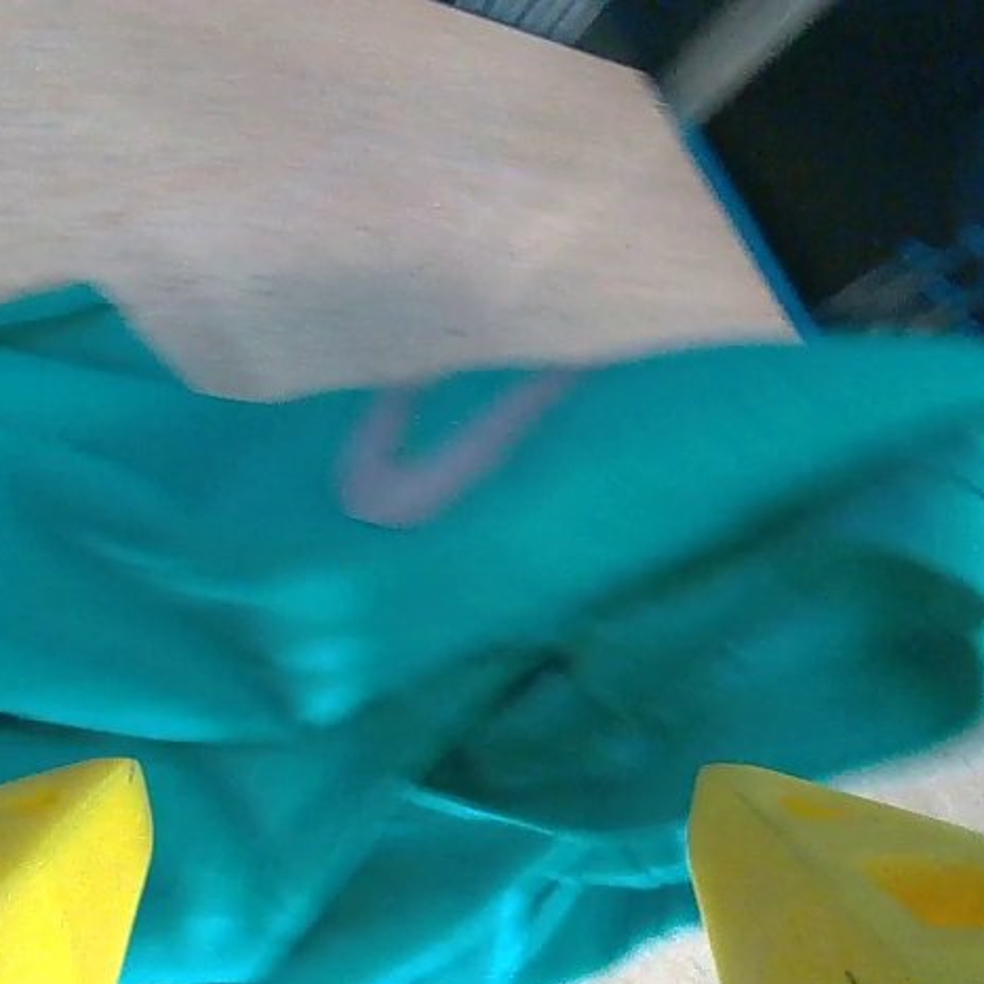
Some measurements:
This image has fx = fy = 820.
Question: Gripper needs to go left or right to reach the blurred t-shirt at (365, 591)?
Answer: Looks like left.

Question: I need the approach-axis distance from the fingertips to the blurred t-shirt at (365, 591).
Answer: Around 0.062 m forward.

